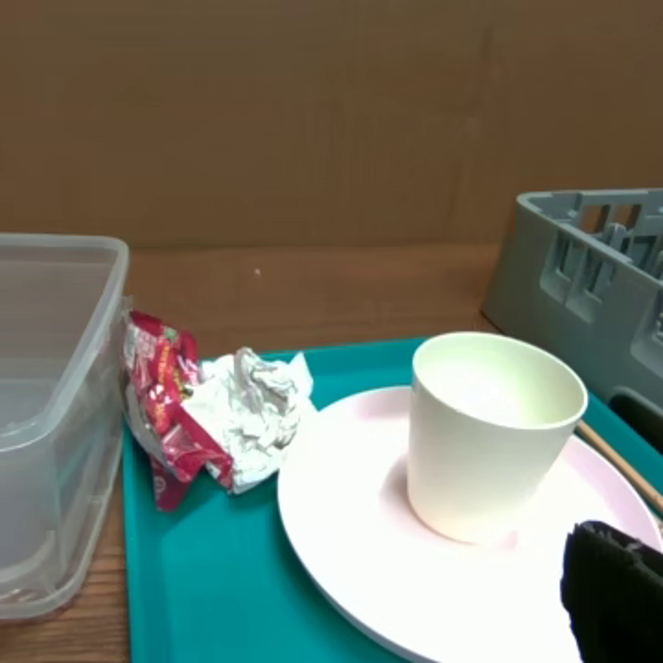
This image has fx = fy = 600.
Q: Looking at the picture, what's the actual width of the cup?
A: 6.4cm B: 11.6cm
A: A
Q: Please tell me the depth of the teal tray as seen from the camera.
A: 8.9cm B: 26.5cm C: 45.8cm D: 15.4cm
A: B
Q: Please tell me the depth of the cup as seen from the camera.
A: 14.0cm B: 65.9cm C: 30.4cm D: 142.9cm
A: C
